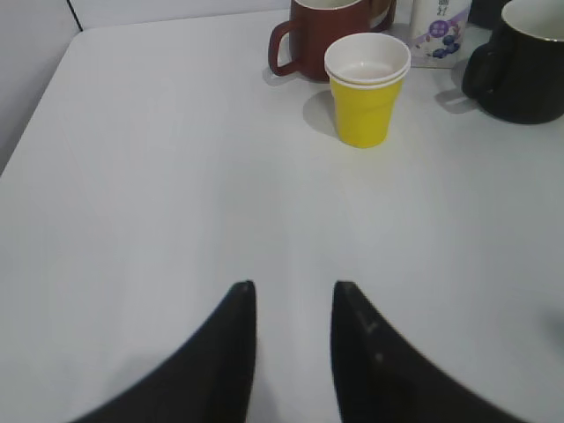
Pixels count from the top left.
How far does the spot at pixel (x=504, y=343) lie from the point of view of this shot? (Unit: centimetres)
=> 27.7
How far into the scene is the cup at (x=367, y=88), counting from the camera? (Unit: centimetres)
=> 34.9
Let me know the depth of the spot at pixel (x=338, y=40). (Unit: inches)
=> 14.9
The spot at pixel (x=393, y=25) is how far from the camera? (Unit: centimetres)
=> 55.2
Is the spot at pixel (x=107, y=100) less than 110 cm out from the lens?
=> Yes
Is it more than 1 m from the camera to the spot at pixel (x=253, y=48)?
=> No
